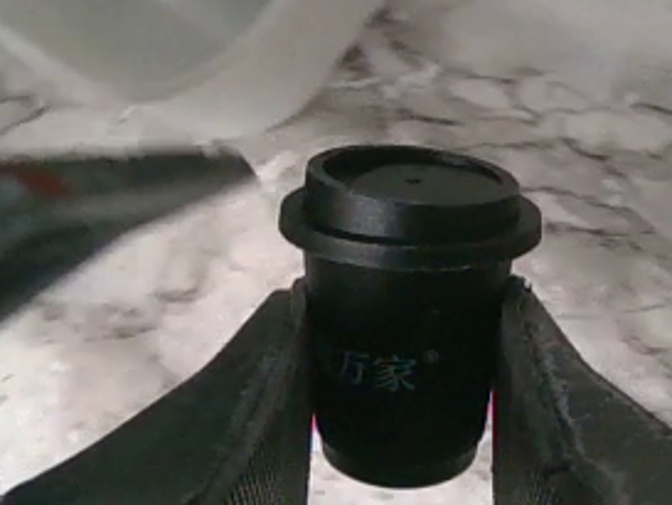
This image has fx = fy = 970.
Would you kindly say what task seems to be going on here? A gripper seems to be grasping a black cup-shaped item to pick it up or move it.
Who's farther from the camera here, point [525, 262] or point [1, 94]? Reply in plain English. In terms of distance to the camera, between point [525, 262] and point [1, 94] the larger belongs to point [1, 94].
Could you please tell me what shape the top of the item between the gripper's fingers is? Round
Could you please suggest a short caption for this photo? Gripper holding a small black lidded cup
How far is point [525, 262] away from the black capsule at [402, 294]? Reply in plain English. The real-world distance between point [525, 262] and the black capsule at [402, 294] is approximately 0.178m.
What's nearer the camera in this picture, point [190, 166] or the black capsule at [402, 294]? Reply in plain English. Comparing point [190, 166] and the black capsule at [402, 294], the smaller distance from the camera belongs to the black capsule at [402, 294].
